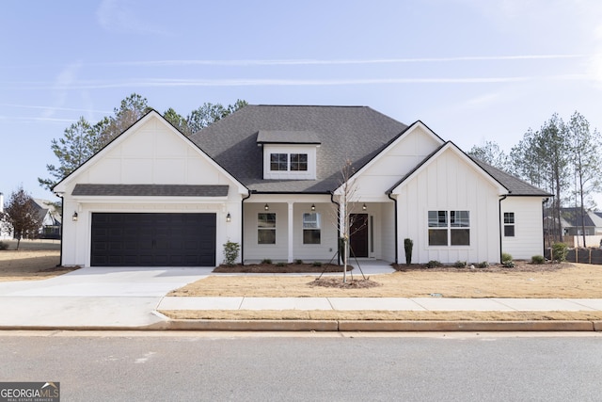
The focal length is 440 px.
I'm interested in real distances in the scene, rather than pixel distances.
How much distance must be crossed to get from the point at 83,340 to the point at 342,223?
10.7 m

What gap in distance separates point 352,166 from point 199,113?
30.2 meters

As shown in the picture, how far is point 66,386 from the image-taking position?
17.3ft

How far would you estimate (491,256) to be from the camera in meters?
18.8

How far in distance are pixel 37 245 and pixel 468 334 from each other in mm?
43388

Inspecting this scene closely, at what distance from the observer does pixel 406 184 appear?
18578 millimetres

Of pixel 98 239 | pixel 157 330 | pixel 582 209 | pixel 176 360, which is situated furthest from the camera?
pixel 582 209

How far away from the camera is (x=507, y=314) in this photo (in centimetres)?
901

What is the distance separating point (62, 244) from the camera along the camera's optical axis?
17.6 meters

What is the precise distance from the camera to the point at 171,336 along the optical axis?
7.75 metres

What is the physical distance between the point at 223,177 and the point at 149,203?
124 inches

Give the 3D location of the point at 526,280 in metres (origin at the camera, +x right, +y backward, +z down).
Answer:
(7.53, -14.83, 2.64)

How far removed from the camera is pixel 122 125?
124 feet

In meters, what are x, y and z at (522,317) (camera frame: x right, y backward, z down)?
(4.41, -8.83, 2.32)

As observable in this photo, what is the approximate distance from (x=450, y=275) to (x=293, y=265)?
594 centimetres

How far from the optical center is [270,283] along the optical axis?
520 inches

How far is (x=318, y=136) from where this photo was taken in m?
22.6

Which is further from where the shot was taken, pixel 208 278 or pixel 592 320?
pixel 208 278

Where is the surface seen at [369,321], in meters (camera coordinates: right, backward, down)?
(1.30, -8.45, 2.29)

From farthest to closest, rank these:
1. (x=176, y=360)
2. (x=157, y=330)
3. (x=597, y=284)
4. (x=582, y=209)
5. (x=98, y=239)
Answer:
(x=582, y=209) > (x=98, y=239) > (x=597, y=284) > (x=157, y=330) > (x=176, y=360)

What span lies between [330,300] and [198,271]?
766 cm

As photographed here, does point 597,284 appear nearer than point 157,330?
No

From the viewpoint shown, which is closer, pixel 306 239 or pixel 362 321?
pixel 362 321
